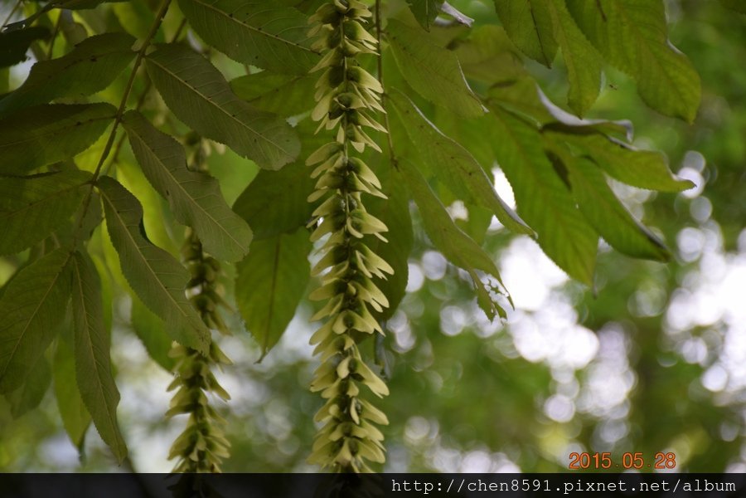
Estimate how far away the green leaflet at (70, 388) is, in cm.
250.2
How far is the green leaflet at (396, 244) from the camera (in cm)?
240.4
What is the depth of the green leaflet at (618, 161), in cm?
246.3
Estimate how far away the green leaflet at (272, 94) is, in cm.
241.3
